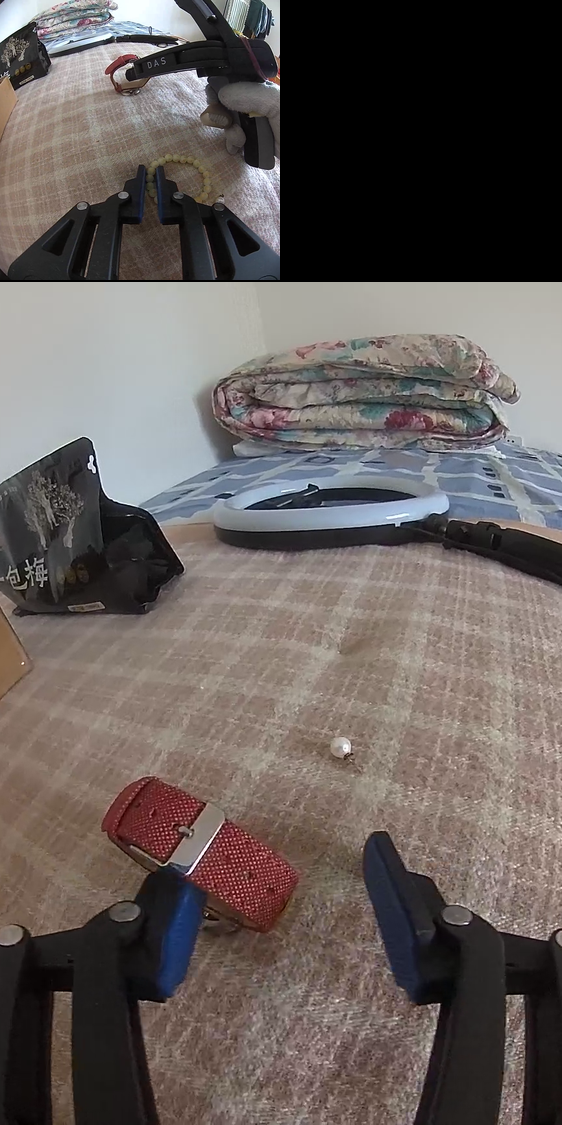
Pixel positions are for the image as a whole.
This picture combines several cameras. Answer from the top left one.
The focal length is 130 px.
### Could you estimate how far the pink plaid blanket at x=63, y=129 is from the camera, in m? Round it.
0.14 m

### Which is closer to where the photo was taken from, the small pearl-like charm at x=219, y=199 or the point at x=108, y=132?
the small pearl-like charm at x=219, y=199

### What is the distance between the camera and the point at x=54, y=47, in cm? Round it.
34 cm

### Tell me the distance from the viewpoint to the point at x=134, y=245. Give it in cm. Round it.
8 cm

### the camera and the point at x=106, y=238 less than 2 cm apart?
no

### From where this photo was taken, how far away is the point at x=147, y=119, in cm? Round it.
15 cm

